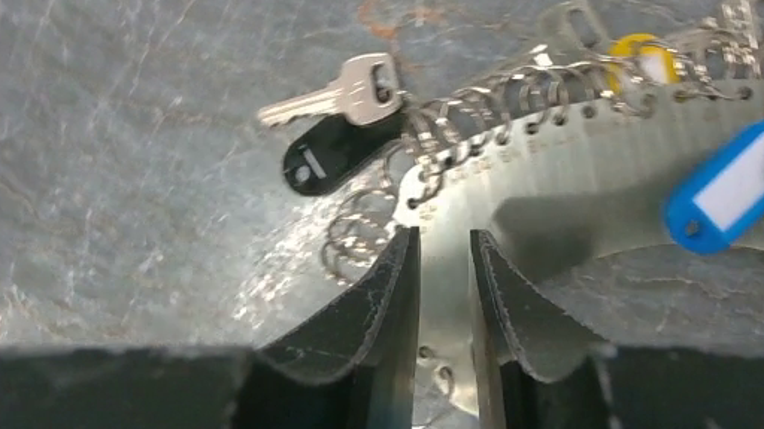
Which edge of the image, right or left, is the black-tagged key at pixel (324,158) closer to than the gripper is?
left
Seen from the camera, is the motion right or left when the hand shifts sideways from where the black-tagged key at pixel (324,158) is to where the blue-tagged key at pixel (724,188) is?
right
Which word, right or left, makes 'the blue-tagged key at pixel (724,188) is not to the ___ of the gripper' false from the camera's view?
right
